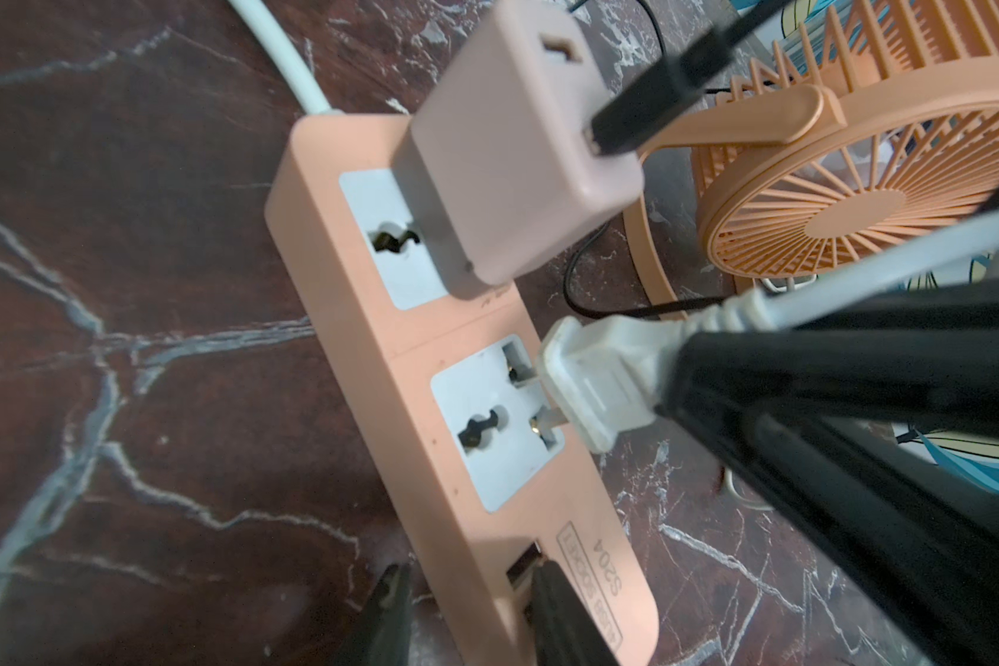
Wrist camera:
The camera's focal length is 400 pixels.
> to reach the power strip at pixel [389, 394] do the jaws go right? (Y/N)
N
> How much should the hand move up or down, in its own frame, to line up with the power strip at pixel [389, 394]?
0.039 metres up.
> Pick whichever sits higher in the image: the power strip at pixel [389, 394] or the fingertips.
In the image, the power strip at pixel [389, 394] appears higher than the fingertips.
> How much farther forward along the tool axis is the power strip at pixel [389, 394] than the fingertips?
0.016 metres along the approach axis.
